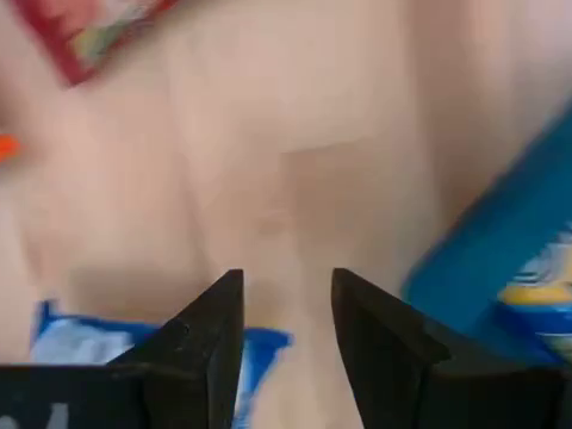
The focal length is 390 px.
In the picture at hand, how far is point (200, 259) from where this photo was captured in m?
0.19

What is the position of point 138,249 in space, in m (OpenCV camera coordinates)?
(-0.074, 0.018, 0.190)

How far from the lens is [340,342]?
0.326 feet

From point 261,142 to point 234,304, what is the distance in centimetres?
11.5

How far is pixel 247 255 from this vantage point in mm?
193

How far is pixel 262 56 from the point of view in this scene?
0.18 meters

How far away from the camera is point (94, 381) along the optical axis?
0.03 meters

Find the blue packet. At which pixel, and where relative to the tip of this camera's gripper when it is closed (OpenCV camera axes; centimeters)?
[80,340], offset (-9.4, 3.7, 5.7)

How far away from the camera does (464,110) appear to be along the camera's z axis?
186 millimetres

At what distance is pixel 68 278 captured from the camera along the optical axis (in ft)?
0.63

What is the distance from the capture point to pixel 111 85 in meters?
0.18

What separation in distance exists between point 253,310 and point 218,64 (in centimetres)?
12.1

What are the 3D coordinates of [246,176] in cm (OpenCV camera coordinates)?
(-2.0, -1.8, 18.6)

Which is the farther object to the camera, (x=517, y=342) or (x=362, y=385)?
(x=517, y=342)

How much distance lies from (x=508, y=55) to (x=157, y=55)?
0.16 metres

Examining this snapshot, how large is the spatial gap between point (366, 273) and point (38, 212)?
0.549 ft
